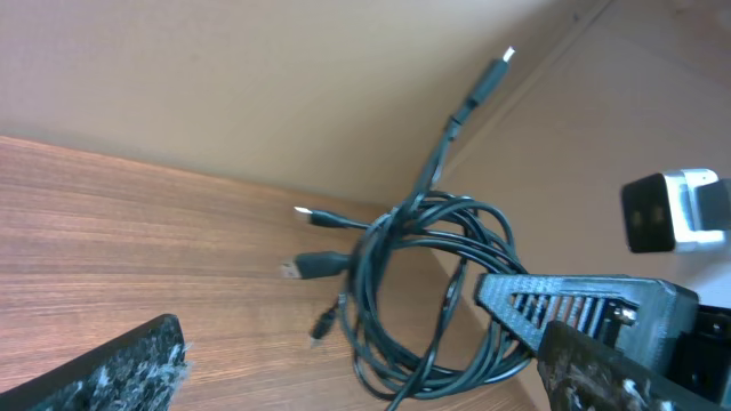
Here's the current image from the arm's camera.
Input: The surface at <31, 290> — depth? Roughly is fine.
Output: 0.39 m.
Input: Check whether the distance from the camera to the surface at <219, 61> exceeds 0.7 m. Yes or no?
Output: No.
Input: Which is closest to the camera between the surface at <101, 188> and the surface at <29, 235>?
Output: The surface at <29, 235>.
